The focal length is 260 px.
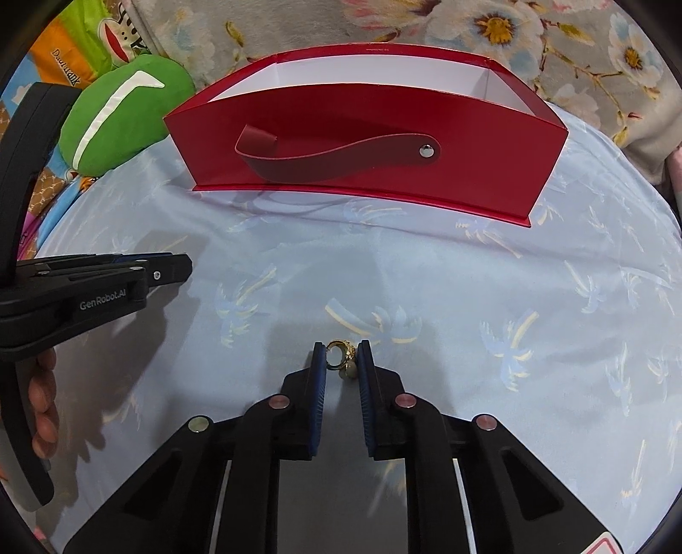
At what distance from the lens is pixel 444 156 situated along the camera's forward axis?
154 mm

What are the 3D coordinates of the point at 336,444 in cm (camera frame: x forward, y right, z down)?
(10.4, -0.3, 7.1)

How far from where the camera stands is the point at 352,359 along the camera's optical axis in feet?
0.40

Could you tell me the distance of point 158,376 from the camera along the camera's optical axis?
0.12m

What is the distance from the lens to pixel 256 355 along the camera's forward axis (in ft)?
0.43

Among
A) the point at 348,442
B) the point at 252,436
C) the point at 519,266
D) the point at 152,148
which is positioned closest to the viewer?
the point at 252,436

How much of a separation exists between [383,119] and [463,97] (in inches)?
2.12

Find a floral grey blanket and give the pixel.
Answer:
[532, 38]

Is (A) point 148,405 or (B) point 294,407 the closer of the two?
(B) point 294,407

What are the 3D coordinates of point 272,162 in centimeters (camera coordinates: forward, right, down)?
(15.0, -4.4, -7.9)

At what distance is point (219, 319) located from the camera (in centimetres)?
14.5

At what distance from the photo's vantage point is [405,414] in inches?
2.82

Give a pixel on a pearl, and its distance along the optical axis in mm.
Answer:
(343, 356), 127 mm

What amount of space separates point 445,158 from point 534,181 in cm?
7.0

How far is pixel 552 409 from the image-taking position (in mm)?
98

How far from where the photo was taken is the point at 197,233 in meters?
0.19

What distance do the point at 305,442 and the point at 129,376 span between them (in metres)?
0.14

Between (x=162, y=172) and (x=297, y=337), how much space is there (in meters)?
0.33

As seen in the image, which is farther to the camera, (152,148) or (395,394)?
(152,148)
